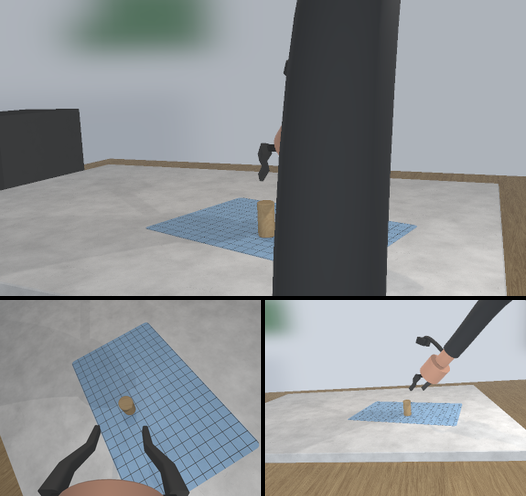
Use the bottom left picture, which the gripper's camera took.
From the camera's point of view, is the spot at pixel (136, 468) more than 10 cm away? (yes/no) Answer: Yes
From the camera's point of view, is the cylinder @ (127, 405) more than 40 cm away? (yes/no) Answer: No
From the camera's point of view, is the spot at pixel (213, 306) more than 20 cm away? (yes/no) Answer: Yes
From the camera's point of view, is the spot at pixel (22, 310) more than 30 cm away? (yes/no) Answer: Yes
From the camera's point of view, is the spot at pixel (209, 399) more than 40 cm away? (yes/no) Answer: No
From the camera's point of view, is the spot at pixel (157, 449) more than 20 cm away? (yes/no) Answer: No
